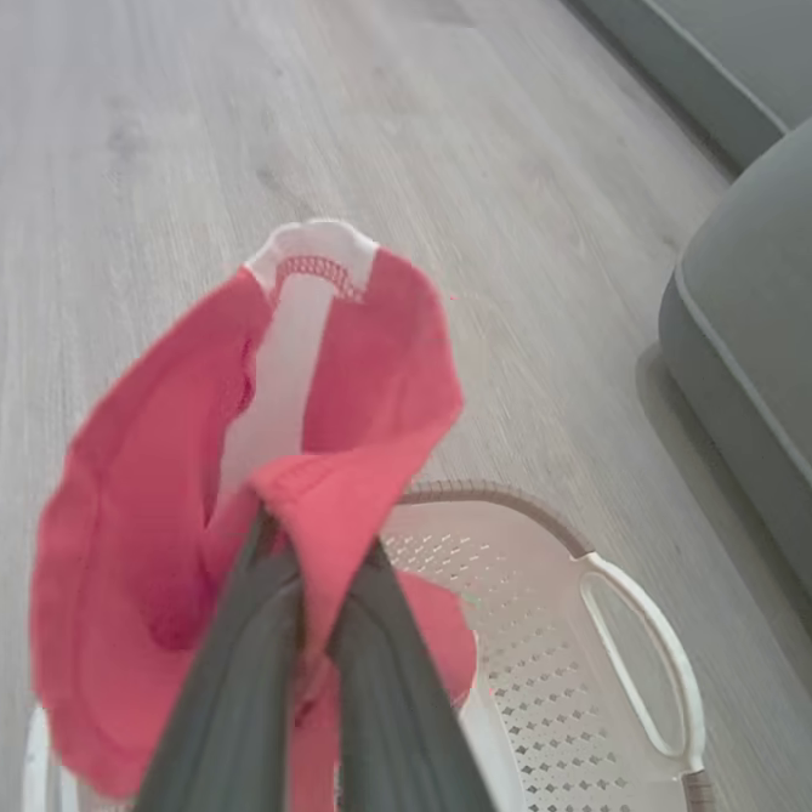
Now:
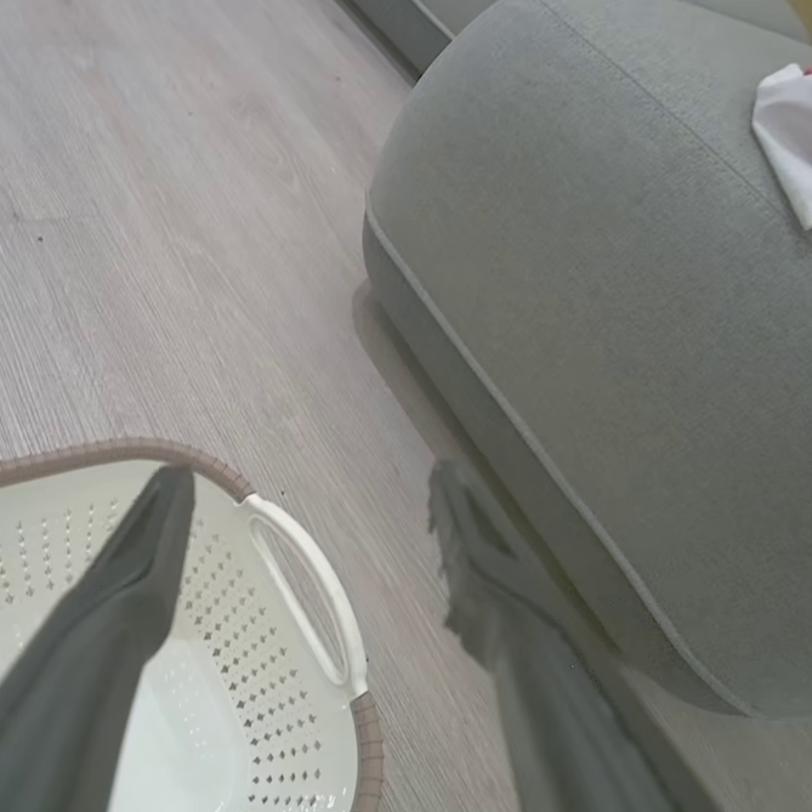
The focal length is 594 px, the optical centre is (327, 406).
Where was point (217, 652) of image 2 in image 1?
[502, 696]
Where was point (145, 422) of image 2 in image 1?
[439, 463]
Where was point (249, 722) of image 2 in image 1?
[529, 773]
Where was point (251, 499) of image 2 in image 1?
[592, 557]
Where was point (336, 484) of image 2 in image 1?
[615, 554]
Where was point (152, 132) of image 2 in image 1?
[449, 192]
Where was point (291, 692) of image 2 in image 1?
[598, 756]
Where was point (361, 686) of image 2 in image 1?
[697, 763]
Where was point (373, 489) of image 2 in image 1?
[653, 566]
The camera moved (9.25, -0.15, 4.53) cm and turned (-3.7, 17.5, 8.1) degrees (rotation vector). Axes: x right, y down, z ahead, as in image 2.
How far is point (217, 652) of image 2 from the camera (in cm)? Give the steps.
In image 1: (502, 696)
Lens distortion: small
Without the rotation = (502, 696) rotated by (3.7, -17.5, -8.1) degrees = (347, 624)
Disparity in x = 347 − 217 = 130 px
Pixels from centre = 347 − 327 = 20 px
Depth = (focal length × move right − pixels from centre × move ahead) ÷ disparity = (594 × 9.25 − 20 × 4.53) ÷ 130 = (5494.5 − 90.6) ÷ 130 = 5403.9 ÷ 130 = 41.6 cm
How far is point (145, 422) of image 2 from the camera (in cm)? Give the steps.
In image 1: (439, 463)
Lens distortion: small
Without the rotation = (439, 463) rotated by (3.7, -17.5, -8.1) degrees = (261, 421)
Disparity in x = 261 − 145 = 116 px
Pixels from centre = 261 − 327 = -66 px
Depth = (focal length × move right − pixels from centre × move ahead) ÷ disparity = (594 × 9.25 − (-66) × 4.53) ÷ 116 = (5494.5 − (-298.98)) ÷ 116 = 5793.48 ÷ 116 = 49.9 cm
